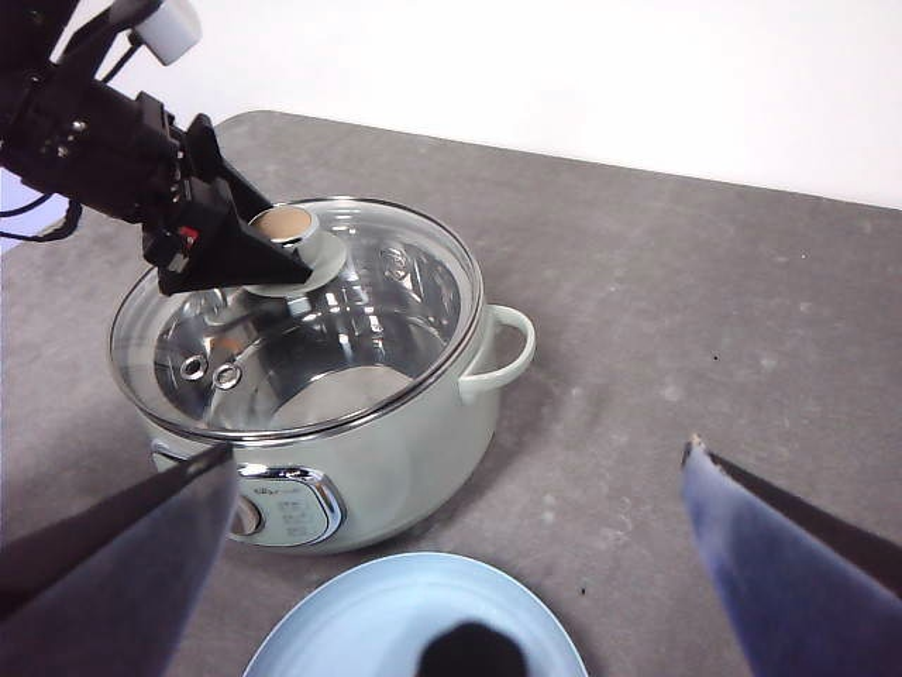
Gripper's leading side when heading for the lid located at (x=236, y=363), camera view: left or right?

Left

A puck slides from the lid horizontally toward the right border of the image. Will it go over the image's central vertical line?

Yes

